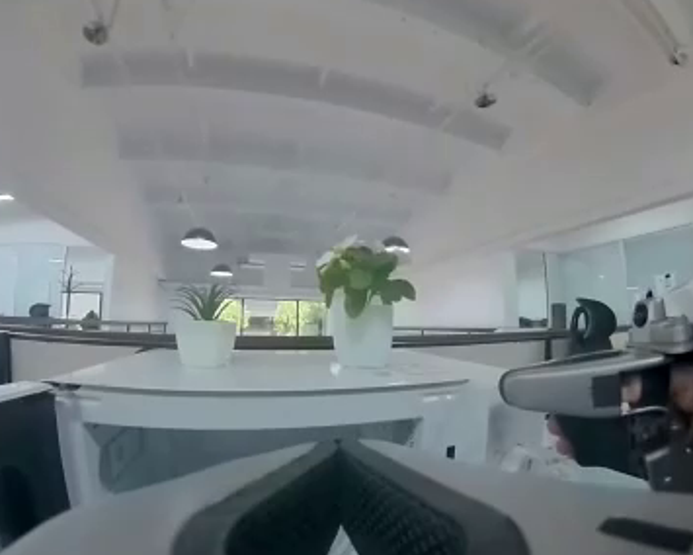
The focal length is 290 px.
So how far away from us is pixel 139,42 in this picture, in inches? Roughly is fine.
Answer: Around 83in.
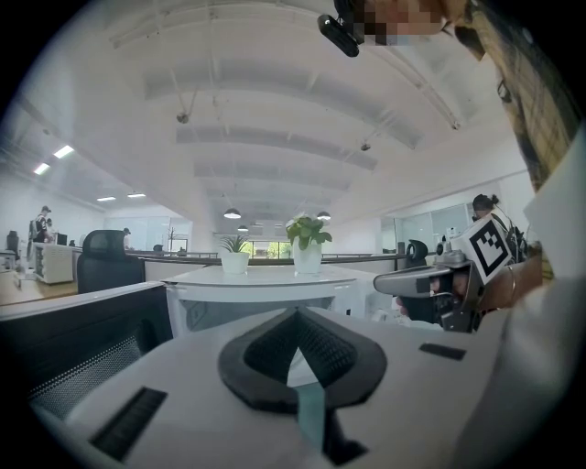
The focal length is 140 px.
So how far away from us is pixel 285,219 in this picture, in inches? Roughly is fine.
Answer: Around 248in.
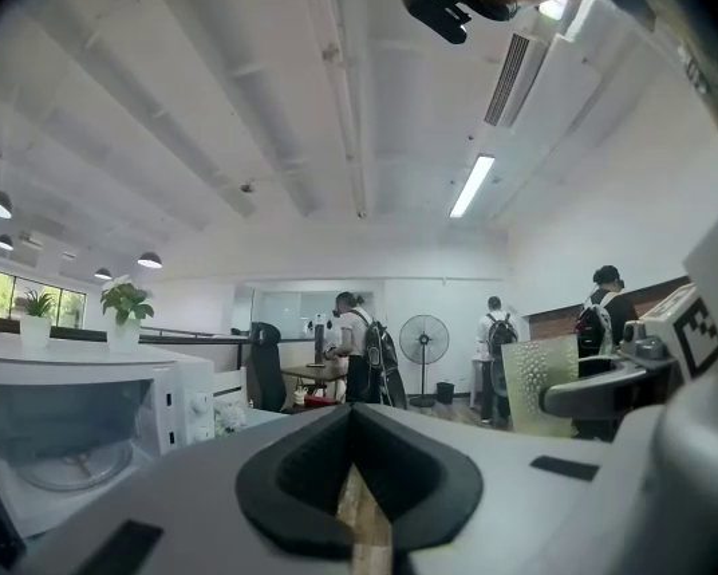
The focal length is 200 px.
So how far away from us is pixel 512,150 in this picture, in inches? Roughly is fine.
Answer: Around 85in.
